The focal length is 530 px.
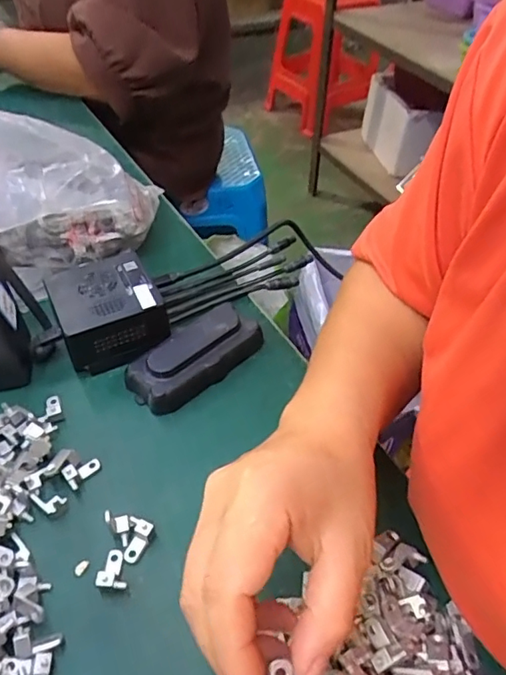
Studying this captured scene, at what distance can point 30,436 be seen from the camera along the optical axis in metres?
0.35

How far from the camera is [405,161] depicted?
139.0 centimetres

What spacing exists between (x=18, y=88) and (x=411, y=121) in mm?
935

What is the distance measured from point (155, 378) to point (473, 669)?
256 mm

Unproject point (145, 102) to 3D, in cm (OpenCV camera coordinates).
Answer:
(-14.5, -31.6, 71.2)

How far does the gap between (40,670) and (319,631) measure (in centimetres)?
15.9

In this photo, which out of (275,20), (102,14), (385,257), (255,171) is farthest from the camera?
(275,20)

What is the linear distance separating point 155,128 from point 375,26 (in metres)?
0.69

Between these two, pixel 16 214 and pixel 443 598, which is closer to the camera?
pixel 443 598

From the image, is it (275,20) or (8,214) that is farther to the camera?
(275,20)

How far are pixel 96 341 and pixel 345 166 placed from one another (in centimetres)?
122.1

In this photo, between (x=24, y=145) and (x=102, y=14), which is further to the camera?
(x=102, y=14)

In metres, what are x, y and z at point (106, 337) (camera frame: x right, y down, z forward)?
(-0.108, 0.000, 0.391)

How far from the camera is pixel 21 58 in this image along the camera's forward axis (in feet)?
2.21

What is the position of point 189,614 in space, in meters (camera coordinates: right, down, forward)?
(-0.024, 0.106, 0.203)

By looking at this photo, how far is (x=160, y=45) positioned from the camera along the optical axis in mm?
647

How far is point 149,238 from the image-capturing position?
0.51m

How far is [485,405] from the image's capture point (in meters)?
0.22

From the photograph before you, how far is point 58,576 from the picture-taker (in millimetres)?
307

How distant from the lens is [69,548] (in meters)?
0.32

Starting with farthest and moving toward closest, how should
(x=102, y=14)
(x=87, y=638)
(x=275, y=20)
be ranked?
(x=275, y=20) → (x=102, y=14) → (x=87, y=638)

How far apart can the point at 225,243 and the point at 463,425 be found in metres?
0.46

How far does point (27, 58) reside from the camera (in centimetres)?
67.6
